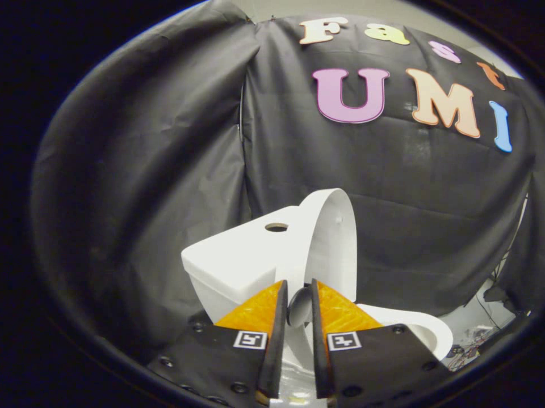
Prompt: How far does the camera sit from pixel (392, 268)? Tell me briefly.
Response: The depth is 0.635 m.

Prompt: distance camera pixel (424, 149)
Tell me briefly.
Response: About 0.472 m.

Prompt: Let me know whether pixel (231, 140) is farther from the camera than 1 m.
Response: Nope

